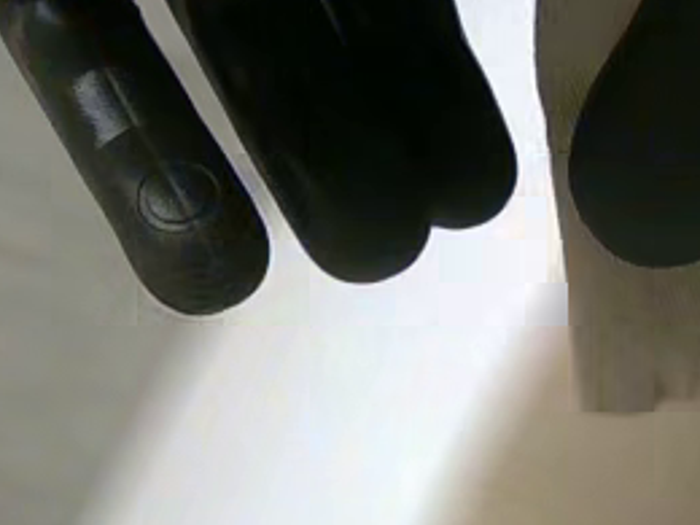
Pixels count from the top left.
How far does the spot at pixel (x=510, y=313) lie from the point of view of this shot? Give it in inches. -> 15.0 inches
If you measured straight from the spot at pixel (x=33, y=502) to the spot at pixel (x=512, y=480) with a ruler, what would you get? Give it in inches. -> 16.5 inches
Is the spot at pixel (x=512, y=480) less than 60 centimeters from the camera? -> yep
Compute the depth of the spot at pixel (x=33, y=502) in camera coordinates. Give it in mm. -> 663 millimeters
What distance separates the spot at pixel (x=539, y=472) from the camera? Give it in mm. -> 321 millimeters
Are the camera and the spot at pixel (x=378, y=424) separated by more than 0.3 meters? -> yep
